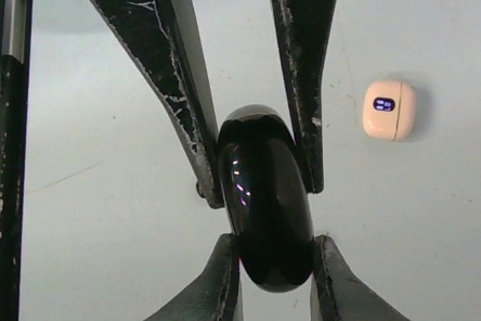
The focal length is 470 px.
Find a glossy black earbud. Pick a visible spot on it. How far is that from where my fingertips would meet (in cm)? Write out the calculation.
Where the fingertips would meet: at (281, 245), depth ≈ 14.9 cm
Glossy black earbud: at (264, 194), depth ≈ 12.5 cm
Forward = object depth − fingertip depth = 12.5 − 14.9 = -2.4 cm
Right of the fingertips ≈ -0.4 cm
Down from the fingertips ≈ -1.6 cm
Total distance = √(forward² + right² + down²) = √((-2.4)² + (-0.4)² + (-1.6)²) = 2.9 cm
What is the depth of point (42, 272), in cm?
41.2
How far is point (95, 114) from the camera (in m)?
0.439
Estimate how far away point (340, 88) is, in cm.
43.5
